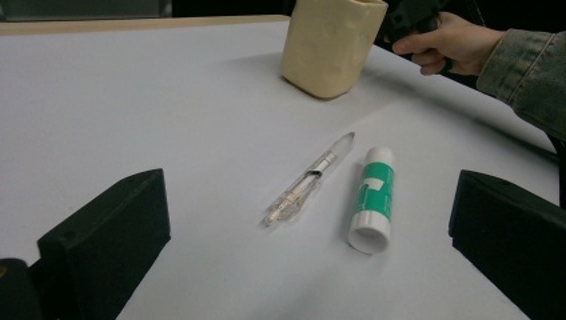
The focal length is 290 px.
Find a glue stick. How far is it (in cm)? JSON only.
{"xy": [370, 227], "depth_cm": 17.8}
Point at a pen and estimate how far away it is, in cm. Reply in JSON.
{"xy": [283, 210], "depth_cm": 19.5}
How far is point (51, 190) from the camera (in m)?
0.17
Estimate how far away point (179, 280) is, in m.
0.15
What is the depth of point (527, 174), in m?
0.33
